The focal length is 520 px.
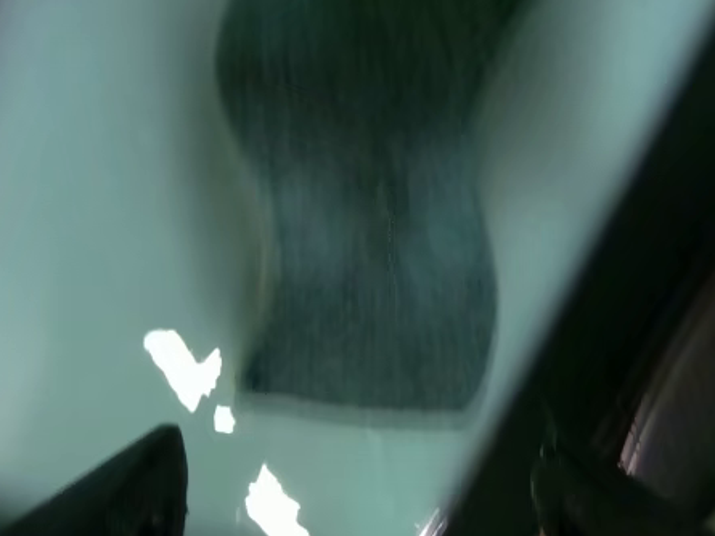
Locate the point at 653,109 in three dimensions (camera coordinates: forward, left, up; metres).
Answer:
(0.149, -0.086, 0.046)

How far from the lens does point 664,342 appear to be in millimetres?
168

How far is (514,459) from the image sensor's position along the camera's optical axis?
0.174 m

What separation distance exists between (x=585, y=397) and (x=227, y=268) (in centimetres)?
12.2

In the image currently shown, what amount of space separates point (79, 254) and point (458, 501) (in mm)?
140

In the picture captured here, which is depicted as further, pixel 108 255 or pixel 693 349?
pixel 693 349

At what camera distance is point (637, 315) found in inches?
6.51

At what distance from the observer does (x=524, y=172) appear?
148 mm

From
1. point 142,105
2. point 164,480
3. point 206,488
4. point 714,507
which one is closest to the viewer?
point 164,480

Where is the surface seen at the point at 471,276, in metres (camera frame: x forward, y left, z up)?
(0.154, -0.034, -0.003)

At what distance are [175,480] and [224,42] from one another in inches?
3.96

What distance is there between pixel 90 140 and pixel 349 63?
6.8 centimetres

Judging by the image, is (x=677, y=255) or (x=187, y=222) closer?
(x=187, y=222)

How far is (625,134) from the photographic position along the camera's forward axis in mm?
150

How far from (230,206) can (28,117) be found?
53mm

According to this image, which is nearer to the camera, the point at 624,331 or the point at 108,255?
the point at 108,255

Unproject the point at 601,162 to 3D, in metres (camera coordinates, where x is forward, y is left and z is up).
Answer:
(0.151, -0.071, 0.031)

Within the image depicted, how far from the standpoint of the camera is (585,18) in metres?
0.140

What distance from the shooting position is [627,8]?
141 millimetres

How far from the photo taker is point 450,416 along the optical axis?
0.165 m

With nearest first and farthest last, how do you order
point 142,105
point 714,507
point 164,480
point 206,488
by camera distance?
point 164,480 < point 142,105 < point 206,488 < point 714,507

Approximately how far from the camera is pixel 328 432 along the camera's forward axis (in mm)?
162

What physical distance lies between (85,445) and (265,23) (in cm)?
12.7
